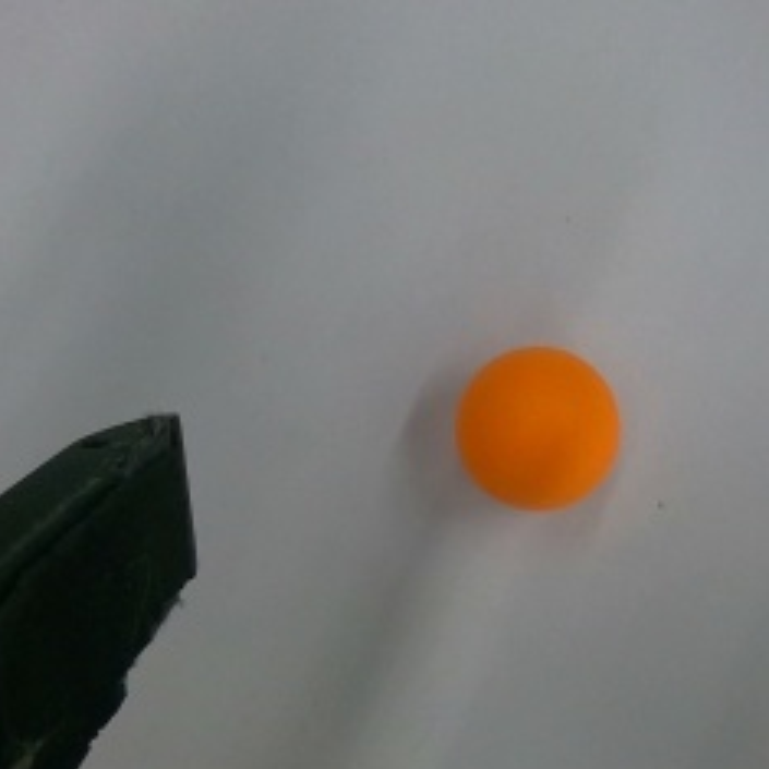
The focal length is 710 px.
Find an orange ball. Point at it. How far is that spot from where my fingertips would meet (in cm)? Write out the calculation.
Where the fingertips would meet: at (535, 439), depth ≈ 11.4 cm
Orange ball: at (538, 413), depth ≈ 16.2 cm
Ahead = object depth − fingertip depth = 16.2 − 11.4 = 4.8 cm
Right of the fingertips ≈ 0.5 cm
Down from the fingertips ≈ -0.3 cm
Total distance = √(ahead² + right² + down²) = √(4.8² + 0.5² + (-0.3)²) = 4.8 cm
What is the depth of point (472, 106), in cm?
21.1
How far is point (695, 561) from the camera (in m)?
0.198
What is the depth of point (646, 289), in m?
0.206
